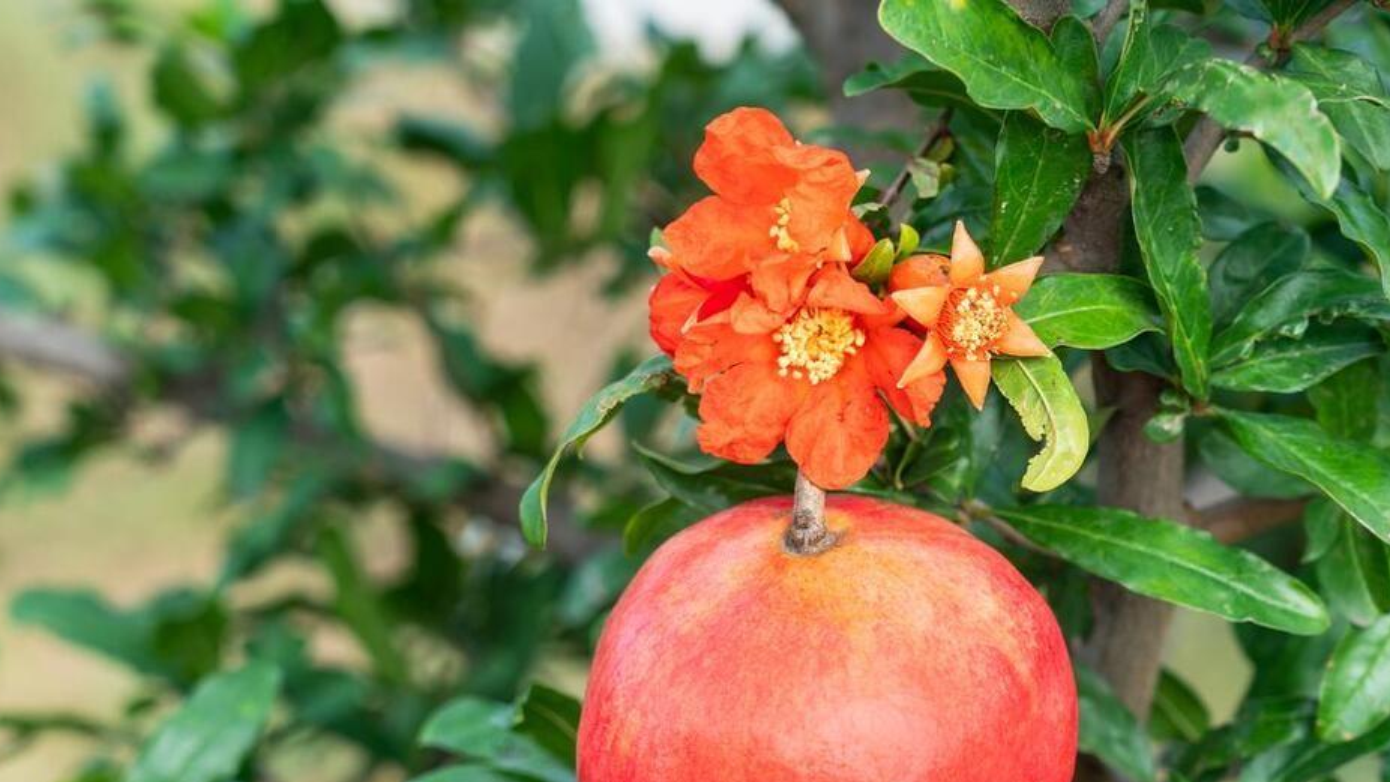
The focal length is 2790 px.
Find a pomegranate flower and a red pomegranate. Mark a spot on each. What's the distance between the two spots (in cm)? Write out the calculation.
Pomegranate flower: pixel (805, 378), depth ≈ 49.3 cm
Red pomegranate: pixel (827, 740), depth ≈ 48.3 cm
Offset across the image ≈ 6.4 cm
Depth offset = 49.3 - 48.3 = 1.0 cm
Straight-line distance = √(offset across the image² + depth offset²) = √(6.4² + 1.0²) = 6.5 cm
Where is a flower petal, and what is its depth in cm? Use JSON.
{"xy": [838, 428], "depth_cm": 49.6}
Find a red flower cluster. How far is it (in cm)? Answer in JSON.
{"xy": [814, 309], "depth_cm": 49.1}
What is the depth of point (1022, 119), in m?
0.527
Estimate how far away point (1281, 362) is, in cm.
57.2
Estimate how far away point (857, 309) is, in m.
0.488
